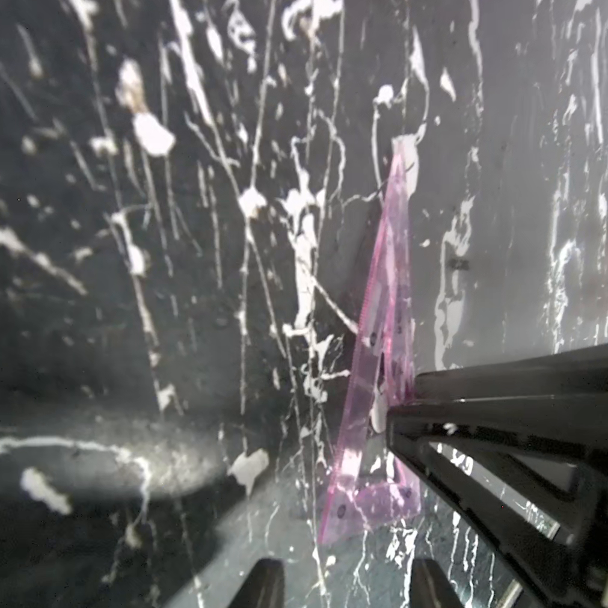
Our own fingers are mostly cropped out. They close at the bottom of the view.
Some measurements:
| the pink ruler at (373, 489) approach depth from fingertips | 4 cm |
